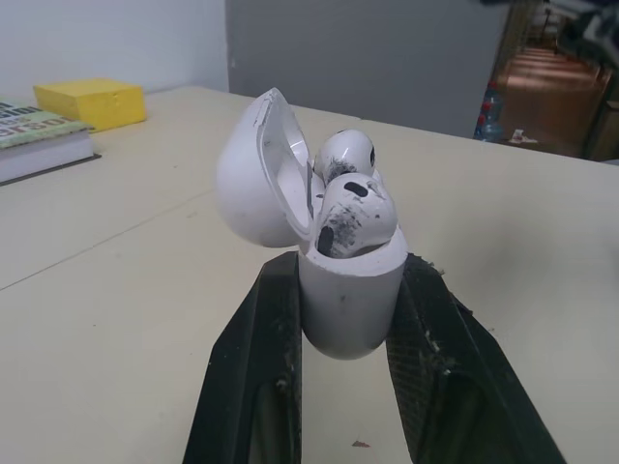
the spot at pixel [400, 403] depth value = 7.4 cm
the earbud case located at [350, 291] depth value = 6.6 cm
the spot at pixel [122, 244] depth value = 28.6 cm
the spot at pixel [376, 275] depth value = 6.5 cm
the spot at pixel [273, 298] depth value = 6.8 cm
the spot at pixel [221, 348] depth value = 6.4 cm
